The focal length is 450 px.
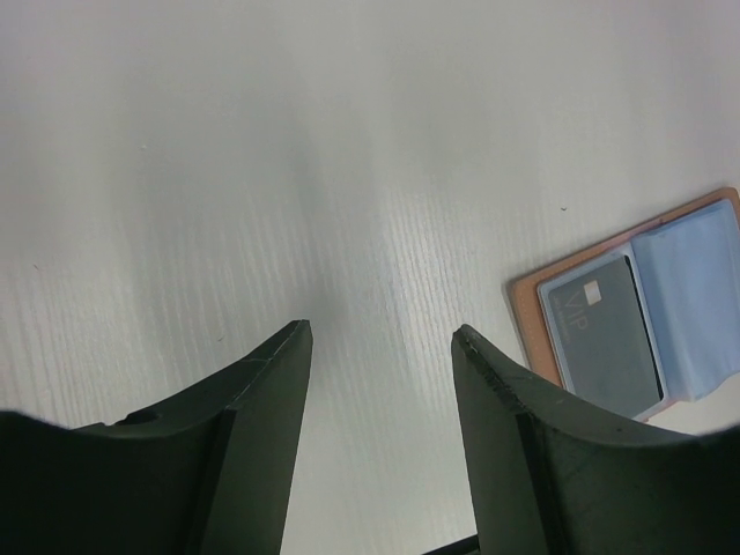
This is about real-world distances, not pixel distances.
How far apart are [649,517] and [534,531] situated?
3.0 cm

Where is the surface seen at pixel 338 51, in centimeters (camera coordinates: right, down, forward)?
(-1.6, -9.8, 19.4)

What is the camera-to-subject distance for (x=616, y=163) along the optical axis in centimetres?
23.7

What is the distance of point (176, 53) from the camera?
17.7cm

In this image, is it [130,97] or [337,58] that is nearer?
[130,97]

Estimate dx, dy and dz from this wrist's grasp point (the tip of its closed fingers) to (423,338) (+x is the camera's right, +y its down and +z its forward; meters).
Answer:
(0.022, 0.009, 0.063)

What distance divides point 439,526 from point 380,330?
0.341 feet

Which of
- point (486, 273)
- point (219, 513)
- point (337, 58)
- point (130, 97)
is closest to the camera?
point (219, 513)

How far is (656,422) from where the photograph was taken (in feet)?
0.84

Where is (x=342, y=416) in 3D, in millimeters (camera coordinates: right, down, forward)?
(-15, 63, 204)

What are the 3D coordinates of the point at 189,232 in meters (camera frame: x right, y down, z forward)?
(-0.075, -0.018, 0.182)

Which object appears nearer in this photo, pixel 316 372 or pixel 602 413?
pixel 602 413

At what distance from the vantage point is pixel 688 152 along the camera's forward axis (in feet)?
0.82

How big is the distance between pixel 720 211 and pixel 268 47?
0.25m

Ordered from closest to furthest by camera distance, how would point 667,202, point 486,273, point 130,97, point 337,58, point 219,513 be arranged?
point 219,513 < point 130,97 < point 337,58 < point 486,273 < point 667,202

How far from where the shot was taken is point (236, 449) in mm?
78

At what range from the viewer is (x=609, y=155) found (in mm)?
235

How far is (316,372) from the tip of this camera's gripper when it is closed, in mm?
61

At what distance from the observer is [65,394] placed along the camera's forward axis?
0.17 metres

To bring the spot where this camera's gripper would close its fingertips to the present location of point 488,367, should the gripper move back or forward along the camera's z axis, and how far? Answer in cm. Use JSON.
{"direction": "back", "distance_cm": 4.5}

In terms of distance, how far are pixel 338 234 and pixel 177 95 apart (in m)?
0.09

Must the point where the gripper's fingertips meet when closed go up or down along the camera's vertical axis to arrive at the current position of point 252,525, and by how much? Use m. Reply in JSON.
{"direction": "down", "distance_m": 0.029}

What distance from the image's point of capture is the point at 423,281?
0.21 m

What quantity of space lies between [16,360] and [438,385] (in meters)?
0.17

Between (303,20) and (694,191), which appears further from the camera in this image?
(694,191)

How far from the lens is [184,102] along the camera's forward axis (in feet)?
0.59

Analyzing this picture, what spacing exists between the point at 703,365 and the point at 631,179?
0.11 metres
